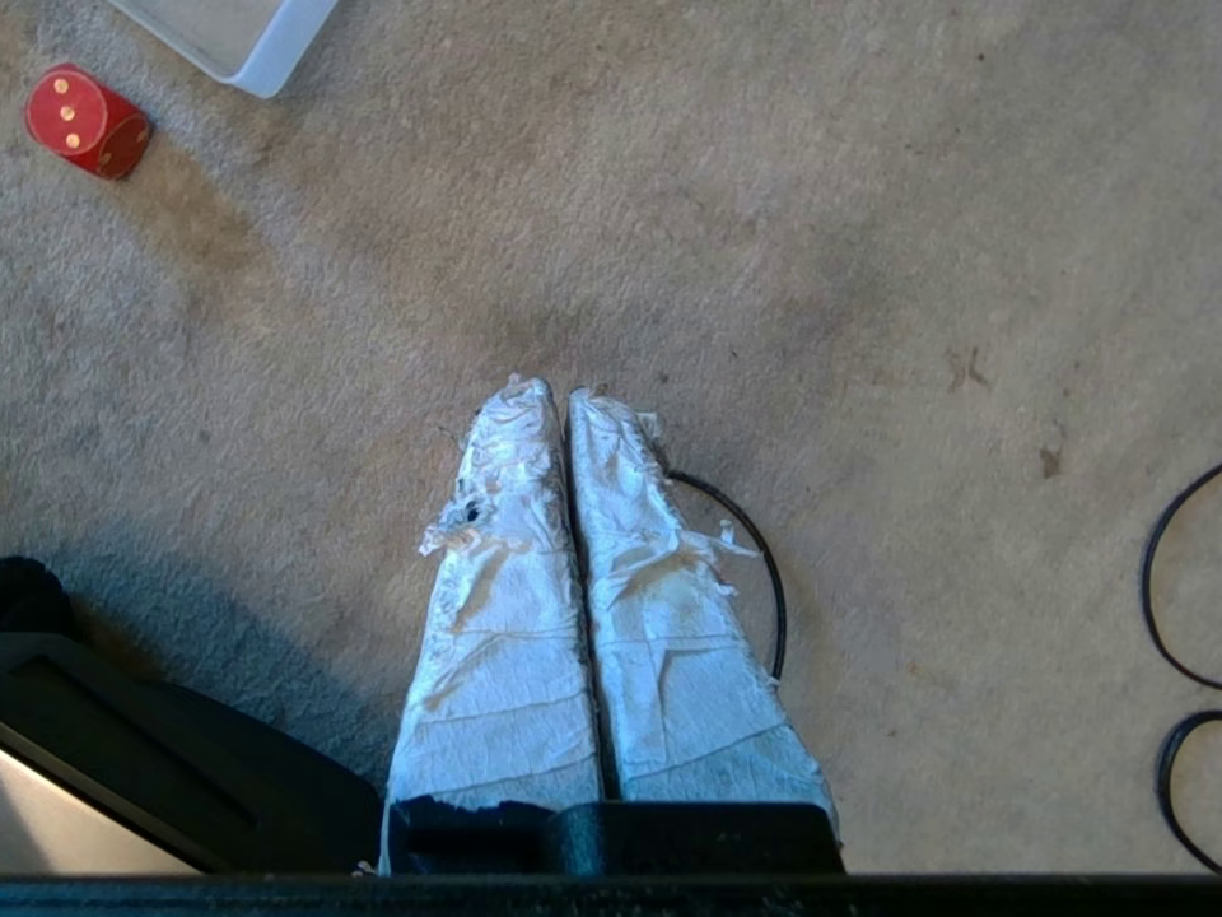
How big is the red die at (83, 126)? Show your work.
Actual span ≈ 4.6 cm
Edges: (64, 157), (109, 89)
Apparent span = sqrt((109 - 64)^2 + (157 - 89)^2) = 82 px
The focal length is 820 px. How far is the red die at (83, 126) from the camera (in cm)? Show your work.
Depth = focal length * actual span / apparent span = 820 * 4.6 / 82 = 46.0 cm
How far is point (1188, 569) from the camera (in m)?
0.545
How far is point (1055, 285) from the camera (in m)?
0.515
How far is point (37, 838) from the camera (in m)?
0.314
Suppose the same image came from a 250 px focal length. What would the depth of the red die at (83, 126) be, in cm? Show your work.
Depth = focal length * actual span / apparent span = 250 * 4.6 / 82 = 14.0 cm
